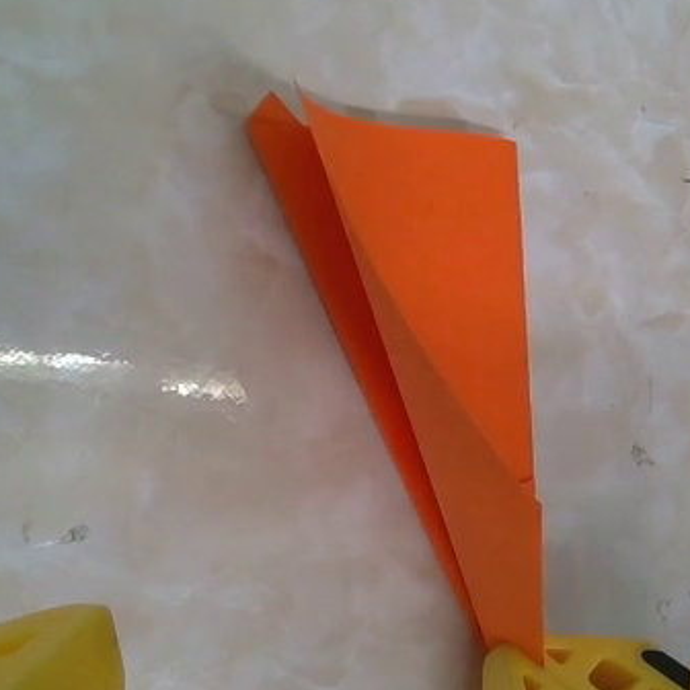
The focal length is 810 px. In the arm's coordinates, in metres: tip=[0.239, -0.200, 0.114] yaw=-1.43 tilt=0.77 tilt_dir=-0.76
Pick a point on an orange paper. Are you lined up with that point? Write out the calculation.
Orange paper: at (405, 214)
Spot straight below the gripper: (126, 506)
Offset right in the image ~ 0.070 m
Offset up in the image ~ 0.070 m
Image right, in the arm's axes = (cos(yaw), sin(yaw)) = (cos(-1.43), sin(-1.43)) = (0.140, -0.990)
Image up, in the arm's axes = (-sin(yaw), cos(yaw)) = (0.990, 0.140)
Move = offset right * image right + offset up * image up = 0.070 * (0.140, -0.990) + 0.070 * (0.990, 0.140) = (0.079, -0.059) m
Target = tip + move = (0.239, -0.200) + (0.079, -0.059) = (0.318, -0.259) m
Distance to move = sqrt(0.079**2 + (-0.059)**2) = 0.099 m
Lined up (within 0.02 m)? 0.099 >= 0.02, so no
